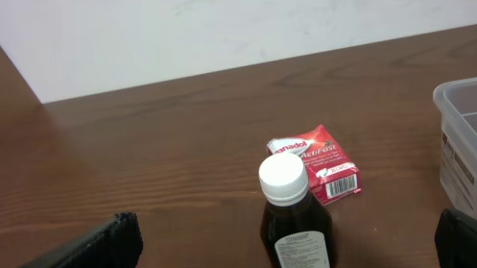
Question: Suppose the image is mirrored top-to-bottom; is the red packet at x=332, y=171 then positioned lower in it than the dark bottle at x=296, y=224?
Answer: yes

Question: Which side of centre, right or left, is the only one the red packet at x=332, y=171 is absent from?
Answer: left

